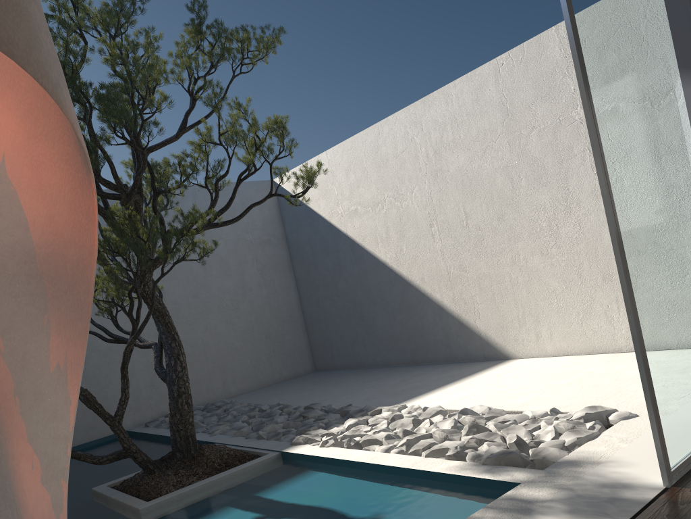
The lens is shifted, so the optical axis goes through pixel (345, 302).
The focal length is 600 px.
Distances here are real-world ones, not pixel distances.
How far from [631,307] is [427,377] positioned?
3.70m

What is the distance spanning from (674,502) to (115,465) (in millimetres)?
4427

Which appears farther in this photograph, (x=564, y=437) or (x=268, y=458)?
(x=268, y=458)

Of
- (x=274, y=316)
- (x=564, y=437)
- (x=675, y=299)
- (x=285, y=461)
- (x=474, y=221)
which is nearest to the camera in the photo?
(x=675, y=299)

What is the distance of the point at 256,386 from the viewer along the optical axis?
25.7 ft

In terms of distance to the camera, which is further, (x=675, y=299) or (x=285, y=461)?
(x=285, y=461)

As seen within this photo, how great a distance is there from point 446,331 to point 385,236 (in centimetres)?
131

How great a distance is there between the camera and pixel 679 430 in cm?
237

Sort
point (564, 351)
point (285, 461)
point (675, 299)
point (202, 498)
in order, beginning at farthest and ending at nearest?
point (564, 351) → point (285, 461) → point (202, 498) → point (675, 299)

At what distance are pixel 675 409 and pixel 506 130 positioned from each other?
12.0 ft

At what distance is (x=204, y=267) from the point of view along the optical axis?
758cm

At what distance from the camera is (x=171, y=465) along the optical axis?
4038mm

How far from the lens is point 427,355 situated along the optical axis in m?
6.69

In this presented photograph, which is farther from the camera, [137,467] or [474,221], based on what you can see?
[474,221]

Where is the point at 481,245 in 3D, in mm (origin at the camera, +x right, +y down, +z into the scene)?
(1336, -561, 5863)

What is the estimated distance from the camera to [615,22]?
96.9 inches

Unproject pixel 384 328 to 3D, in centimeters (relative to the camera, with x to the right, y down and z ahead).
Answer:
(47, 31, 715)

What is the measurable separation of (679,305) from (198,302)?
5.93 meters

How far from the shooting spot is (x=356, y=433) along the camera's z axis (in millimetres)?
4045

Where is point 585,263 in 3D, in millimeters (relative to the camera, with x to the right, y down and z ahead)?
(2040, -331, 5075)

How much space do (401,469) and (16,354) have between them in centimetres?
304

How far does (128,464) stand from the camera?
5.07 meters

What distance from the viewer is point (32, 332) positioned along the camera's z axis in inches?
12.8
